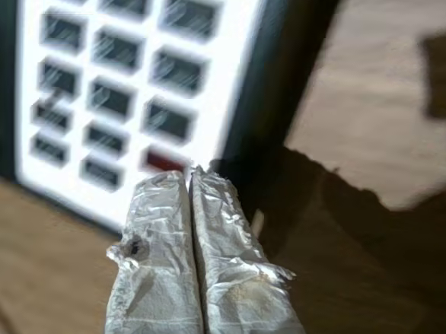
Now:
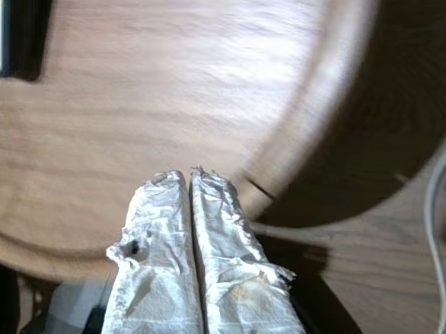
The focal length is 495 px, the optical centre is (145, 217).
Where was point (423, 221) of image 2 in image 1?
out of view
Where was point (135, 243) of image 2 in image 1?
on the gripper
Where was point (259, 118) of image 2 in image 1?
out of view
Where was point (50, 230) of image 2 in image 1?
out of view
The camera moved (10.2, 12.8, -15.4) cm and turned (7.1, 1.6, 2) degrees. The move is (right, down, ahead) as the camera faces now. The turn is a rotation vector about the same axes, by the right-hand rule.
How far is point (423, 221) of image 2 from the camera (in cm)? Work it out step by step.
In image 1: out of view, so can't triangulate
Depth ~ 77.8 cm
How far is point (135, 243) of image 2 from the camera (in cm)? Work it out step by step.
In image 1: it moves with the camera, so can't triangulate
Depth ~ 10.1 cm
